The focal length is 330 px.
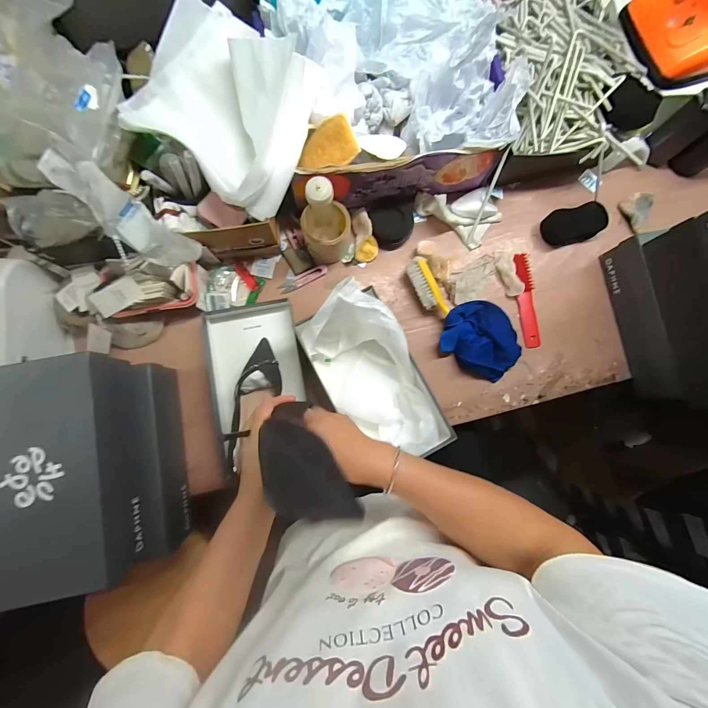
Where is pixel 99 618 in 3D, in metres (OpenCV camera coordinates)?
(-0.490, 0.509, 0.629)

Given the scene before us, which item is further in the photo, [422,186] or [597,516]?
[597,516]

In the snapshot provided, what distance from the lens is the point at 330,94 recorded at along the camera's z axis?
1.742 ft

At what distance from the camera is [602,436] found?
1026 millimetres

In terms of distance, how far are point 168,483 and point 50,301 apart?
0.389 meters

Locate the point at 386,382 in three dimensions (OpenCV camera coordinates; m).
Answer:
(0.059, 0.052, 0.592)

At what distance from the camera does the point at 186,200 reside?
1.897 feet

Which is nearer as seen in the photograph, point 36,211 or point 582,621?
point 582,621

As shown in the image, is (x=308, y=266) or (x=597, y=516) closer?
(x=308, y=266)

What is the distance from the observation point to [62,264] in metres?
0.581

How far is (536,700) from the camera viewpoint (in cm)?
17.6

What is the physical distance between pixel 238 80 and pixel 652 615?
769 mm

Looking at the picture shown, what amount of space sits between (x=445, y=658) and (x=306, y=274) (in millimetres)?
582

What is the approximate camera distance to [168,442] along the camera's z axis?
54.4 centimetres

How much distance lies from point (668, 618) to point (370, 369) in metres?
0.442

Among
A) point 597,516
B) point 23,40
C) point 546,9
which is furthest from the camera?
point 597,516

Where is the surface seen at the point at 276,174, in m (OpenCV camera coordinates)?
(-0.120, -0.279, 0.506)

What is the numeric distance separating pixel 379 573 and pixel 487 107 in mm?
691

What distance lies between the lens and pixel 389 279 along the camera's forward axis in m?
0.658

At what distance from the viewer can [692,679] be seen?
0.582ft

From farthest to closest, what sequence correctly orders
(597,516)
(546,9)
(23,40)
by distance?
1. (597,516)
2. (546,9)
3. (23,40)

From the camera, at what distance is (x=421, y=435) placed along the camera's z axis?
530mm

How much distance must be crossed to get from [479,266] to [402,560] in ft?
1.808
